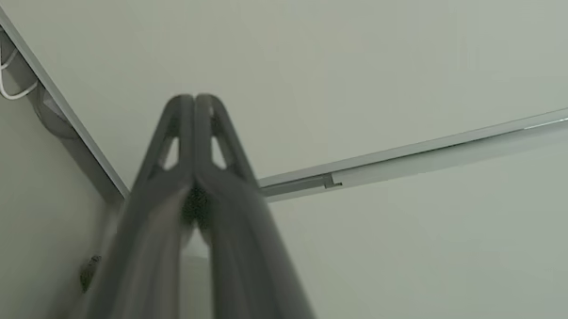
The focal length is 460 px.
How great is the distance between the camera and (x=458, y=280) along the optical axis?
1.210 metres

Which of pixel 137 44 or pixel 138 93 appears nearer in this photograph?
pixel 137 44

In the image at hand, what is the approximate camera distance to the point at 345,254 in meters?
1.133

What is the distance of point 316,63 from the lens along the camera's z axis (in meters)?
0.778

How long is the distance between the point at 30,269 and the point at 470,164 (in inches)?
32.16

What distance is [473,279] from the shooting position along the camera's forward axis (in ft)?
3.971

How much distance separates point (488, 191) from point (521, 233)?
0.538 feet

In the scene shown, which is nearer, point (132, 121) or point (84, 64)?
point (84, 64)

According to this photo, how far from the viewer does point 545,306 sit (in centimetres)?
129.0

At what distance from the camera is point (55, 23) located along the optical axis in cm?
68.1

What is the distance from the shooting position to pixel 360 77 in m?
0.804

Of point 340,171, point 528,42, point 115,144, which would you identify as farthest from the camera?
point 340,171

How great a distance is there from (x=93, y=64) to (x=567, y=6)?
0.761 metres

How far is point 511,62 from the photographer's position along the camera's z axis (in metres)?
0.803

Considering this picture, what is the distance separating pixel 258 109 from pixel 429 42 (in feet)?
0.999

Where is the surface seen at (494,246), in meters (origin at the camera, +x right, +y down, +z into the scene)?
(0.452, 0.181, 1.124)

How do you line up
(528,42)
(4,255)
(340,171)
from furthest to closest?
1. (340,171)
2. (528,42)
3. (4,255)

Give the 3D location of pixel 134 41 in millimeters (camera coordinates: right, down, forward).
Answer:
(-247, -193, 719)

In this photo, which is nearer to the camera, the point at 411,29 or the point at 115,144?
the point at 411,29

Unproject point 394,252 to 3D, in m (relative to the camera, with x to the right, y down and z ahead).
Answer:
(0.240, 0.202, 1.131)

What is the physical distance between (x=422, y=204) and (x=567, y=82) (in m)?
0.351

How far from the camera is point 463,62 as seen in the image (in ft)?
2.615

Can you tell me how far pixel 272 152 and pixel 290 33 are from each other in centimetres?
26.6
